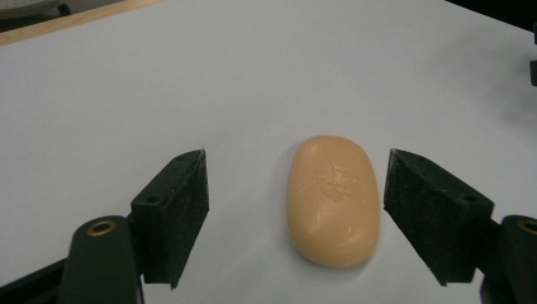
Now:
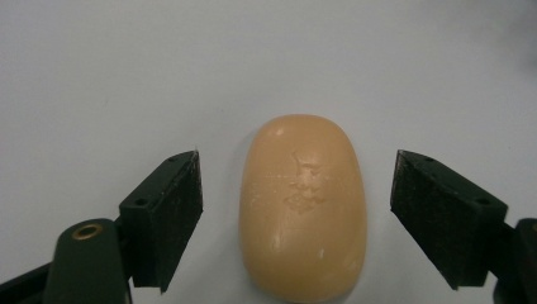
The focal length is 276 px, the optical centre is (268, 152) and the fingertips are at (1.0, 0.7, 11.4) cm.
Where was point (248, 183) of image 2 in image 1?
[295, 179]
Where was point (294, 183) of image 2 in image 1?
[330, 181]
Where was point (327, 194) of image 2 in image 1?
[354, 191]
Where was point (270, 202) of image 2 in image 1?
[313, 192]
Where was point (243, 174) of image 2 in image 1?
[290, 173]
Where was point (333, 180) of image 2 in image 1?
[358, 182]
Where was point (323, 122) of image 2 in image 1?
[350, 142]
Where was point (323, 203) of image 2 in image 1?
[351, 196]
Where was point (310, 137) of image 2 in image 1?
[341, 151]
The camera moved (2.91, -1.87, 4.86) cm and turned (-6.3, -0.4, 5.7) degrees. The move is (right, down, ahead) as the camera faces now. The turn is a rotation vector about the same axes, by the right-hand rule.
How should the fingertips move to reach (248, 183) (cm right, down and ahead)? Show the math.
Match in image 1: (295, 179)
Lens distortion: small
Without the rotation = (295, 179) rotated by (6.3, 0.4, -5.7) degrees = (298, 146)
Shift in x = 298 - 248 = 50 px
Pixels from centre = 298 - 268 = 30 px
Depth = (focal length * move right - pixels from centre * move ahead) / shift = (276 * 2.91 - 30 * 4.86) / 50 = (803.16 - 145.8) / 50 = 657.36 / 50 = 13.1 cm
Right of the camera = (x - centre x) * depth / focal length = (248 - 268) * 13.1 / 276 = -0.9 cm
Down from the camera = (y - centre y) * depth / focal length = (183 - 152) * 13.1 / 276 = 1.5 cm
From the fingertips = (right, down, depth) - fingertips = (-0.9, 1.5, 13.1) - (1.0, 0.7, 11.4) = (-1.9, 0.8, 1.7) cm
Is that point where the fingertips would close? maybe
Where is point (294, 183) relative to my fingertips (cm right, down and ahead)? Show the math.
Match in image 1: (330, 181)
Lens distortion: small
Without the rotation = (330, 181) rotated by (6.3, 0.4, -5.7) degrees = (333, 144)
Shift in x = 333 - 294 = 39 px
Pixels from centre = 333 - 268 = 65 px
Depth = (focal length * move right - pixels from centre * move ahead) / shift = (276 * 2.91 - 65 * 4.86) / 39 = (803.16 - 315.9) / 39 = 487.26 / 39 = 12.5 cm
Right of the camera = (x - centre x) * depth / focal length = (294 - 268) * 12.5 / 276 = 1.2 cm
Down from the camera = (y - centre y) * depth / focal length = (183 - 152) * 12.5 / 276 = 1.4 cm
From the fingertips = (right, down, depth) - fingertips = (1.2, 1.4, 12.5) - (1.0, 0.7, 11.4) = (0.2, 0.7, 1.1) cm
Is that point where the fingertips would close? maybe
